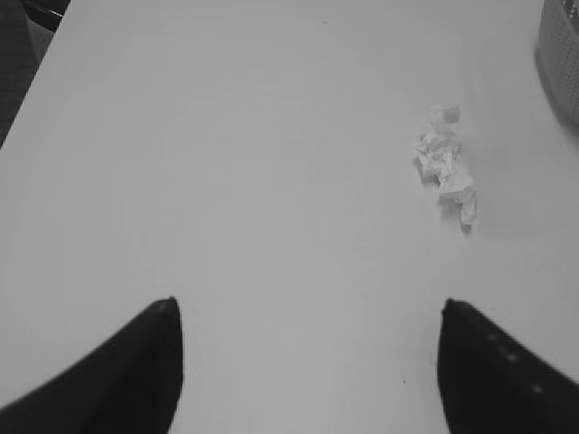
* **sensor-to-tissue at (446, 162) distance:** 0.384 metres.
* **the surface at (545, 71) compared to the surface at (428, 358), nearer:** The surface at (428, 358).
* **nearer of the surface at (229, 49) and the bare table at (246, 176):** The bare table at (246, 176).
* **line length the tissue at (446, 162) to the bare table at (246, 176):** 0.159 metres.
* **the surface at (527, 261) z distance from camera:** 0.360 metres.
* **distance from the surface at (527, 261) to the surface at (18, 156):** 0.421 metres.
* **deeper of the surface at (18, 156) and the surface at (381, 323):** The surface at (18, 156).
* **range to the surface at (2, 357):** 0.353 metres.
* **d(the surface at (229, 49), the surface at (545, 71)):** 0.293 metres.
